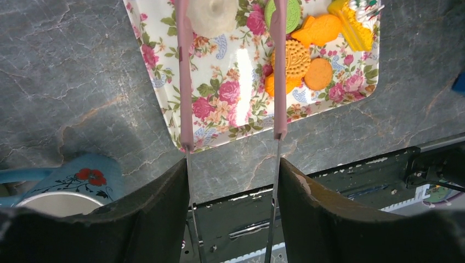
Which way, left or right in the image, would the blue flowered cup be shoved if the orange biscuit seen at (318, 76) were pushed straight into it? left
In image terms, which way, left or right, should the gripper shift to go from the blue flowered cup over to the orange biscuit? right
Should the photographer's focus distance for the orange biscuit be set nearer or farther compared with that for the blue flowered cup? farther
Which of the blue flowered cup or the orange biscuit survives longer if the picture is cropped downward from its top? the blue flowered cup
First claim: the orange biscuit is closer to the camera than the blue flowered cup. Second claim: the blue flowered cup is closer to the camera than the orange biscuit. Which should be rejected, the first claim or the second claim? the first claim
